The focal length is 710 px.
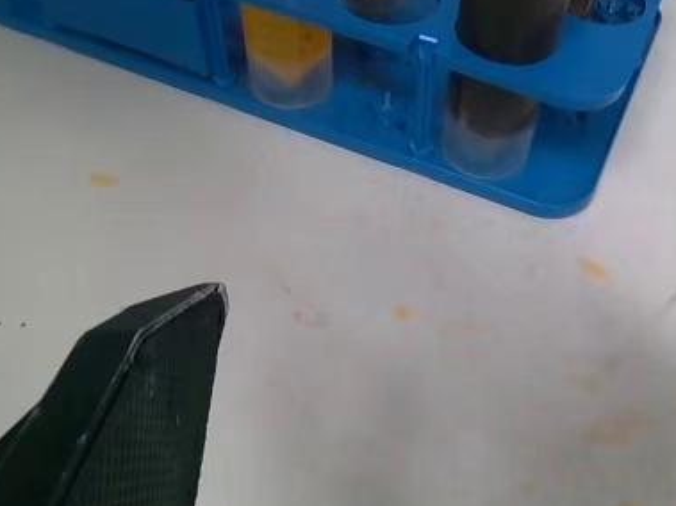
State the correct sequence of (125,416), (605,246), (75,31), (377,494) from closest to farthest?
(125,416) → (377,494) → (605,246) → (75,31)

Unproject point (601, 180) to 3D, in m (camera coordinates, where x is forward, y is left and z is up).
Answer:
(0.227, -0.087, 0.024)

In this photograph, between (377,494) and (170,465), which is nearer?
(170,465)

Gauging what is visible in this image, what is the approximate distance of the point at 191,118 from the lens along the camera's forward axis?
0.247 m

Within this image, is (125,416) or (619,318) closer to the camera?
(125,416)

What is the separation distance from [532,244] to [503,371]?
46 millimetres

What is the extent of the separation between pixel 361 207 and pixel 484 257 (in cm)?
4.1

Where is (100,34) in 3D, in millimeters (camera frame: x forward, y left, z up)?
(255, 82, 76)

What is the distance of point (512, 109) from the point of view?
0.672 ft

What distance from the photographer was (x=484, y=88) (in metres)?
0.201

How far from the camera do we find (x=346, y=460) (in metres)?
0.168

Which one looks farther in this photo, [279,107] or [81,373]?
[279,107]

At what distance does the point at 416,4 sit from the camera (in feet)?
0.718

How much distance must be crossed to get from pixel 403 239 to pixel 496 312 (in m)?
0.036

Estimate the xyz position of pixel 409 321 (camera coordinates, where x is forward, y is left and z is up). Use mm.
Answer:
(193, -20, -19)

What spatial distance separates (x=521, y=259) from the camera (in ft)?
0.679

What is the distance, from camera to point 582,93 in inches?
7.36

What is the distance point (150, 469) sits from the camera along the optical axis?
0.074m

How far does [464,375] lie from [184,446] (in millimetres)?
111

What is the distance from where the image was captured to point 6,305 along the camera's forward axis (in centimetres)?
19.8

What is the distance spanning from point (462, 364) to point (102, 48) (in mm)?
171

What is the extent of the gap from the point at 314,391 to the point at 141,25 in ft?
0.457

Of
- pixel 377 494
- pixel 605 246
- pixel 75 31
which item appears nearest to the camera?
pixel 377 494
